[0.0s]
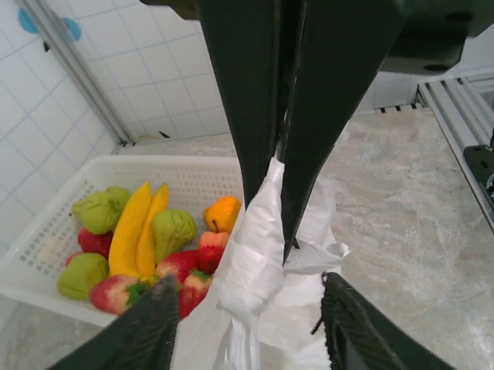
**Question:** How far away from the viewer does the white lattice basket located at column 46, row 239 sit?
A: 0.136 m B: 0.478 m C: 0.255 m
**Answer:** B

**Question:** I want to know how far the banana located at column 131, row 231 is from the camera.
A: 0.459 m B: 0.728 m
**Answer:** A

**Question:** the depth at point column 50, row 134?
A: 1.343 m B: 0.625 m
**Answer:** B

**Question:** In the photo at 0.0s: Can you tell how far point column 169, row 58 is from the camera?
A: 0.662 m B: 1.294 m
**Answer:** A

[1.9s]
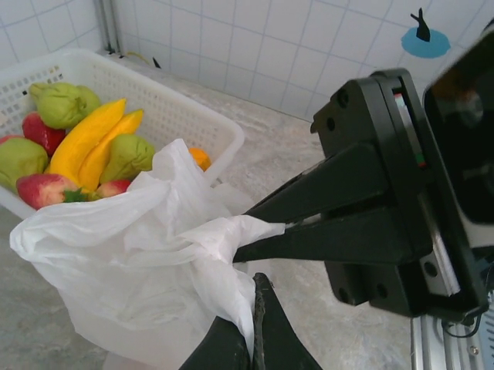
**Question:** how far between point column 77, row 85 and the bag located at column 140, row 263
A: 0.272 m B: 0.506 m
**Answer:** B

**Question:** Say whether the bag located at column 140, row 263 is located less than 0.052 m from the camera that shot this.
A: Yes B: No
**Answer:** B

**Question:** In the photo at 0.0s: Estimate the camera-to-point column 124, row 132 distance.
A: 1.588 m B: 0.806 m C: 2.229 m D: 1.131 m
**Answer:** B

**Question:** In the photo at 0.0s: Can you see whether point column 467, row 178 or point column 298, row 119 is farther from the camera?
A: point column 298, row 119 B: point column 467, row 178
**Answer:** B

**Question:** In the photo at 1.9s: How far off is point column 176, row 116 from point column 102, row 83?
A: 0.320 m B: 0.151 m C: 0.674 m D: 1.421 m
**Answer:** B

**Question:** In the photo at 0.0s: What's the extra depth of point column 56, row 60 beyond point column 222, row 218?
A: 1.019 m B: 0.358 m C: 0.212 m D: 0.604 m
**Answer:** C

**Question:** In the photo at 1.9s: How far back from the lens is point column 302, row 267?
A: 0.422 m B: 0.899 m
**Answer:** A

